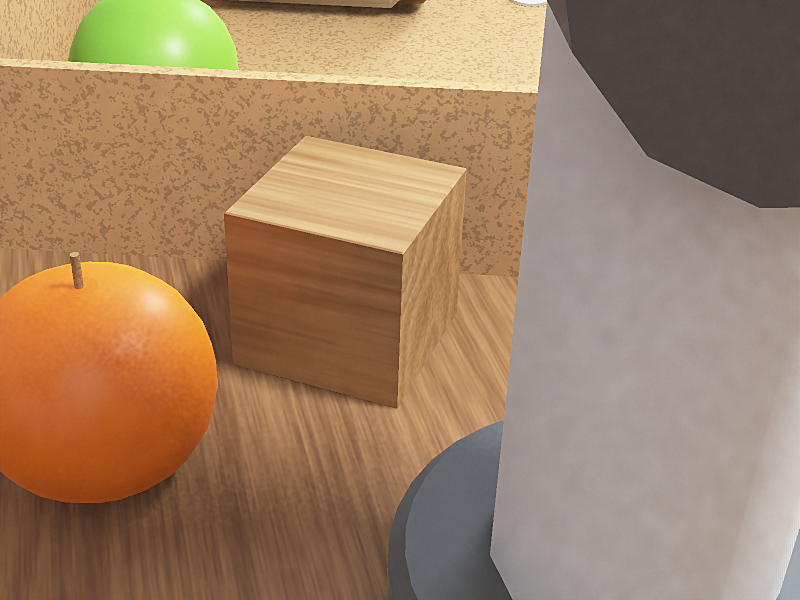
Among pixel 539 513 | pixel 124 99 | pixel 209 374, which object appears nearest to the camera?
pixel 539 513

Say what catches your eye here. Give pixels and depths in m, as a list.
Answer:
- block [345,268]: 0.353 m

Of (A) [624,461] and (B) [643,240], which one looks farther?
(A) [624,461]

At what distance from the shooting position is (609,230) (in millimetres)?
201

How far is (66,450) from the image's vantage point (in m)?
0.300

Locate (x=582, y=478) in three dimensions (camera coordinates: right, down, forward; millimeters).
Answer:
(36, 35, 231)

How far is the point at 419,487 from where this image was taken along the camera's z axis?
0.295m

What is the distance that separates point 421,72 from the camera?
0.594 metres

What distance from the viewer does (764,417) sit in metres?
0.214

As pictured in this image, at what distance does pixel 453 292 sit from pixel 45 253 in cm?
15.9

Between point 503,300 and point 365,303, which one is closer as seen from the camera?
point 365,303

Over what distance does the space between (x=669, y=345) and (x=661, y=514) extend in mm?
39

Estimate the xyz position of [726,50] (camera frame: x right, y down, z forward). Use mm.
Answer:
(44, -34, 157)

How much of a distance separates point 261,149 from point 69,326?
0.136 m

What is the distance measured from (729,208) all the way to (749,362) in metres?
0.032

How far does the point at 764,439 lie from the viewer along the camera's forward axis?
0.217 metres

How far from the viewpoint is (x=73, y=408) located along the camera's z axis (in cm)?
29.7

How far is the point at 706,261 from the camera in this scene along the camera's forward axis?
0.195m
